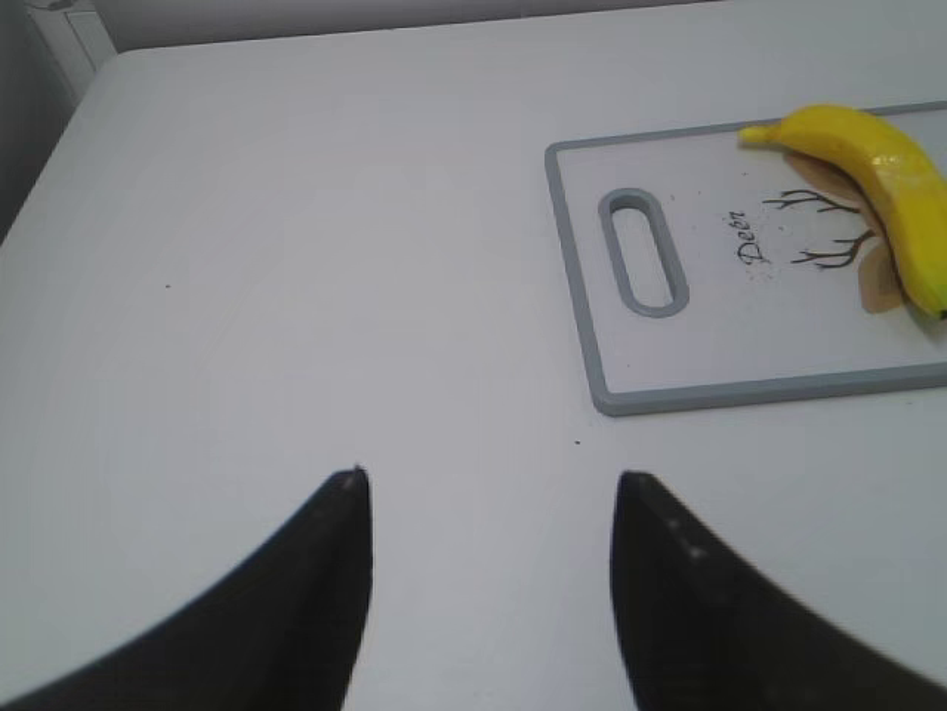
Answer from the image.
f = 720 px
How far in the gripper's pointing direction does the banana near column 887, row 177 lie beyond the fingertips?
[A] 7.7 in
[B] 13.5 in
B
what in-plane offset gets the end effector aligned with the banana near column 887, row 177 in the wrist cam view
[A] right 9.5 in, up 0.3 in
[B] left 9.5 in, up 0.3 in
A
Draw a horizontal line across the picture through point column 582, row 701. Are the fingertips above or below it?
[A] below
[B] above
B
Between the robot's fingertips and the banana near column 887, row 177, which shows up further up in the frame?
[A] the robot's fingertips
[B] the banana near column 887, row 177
B
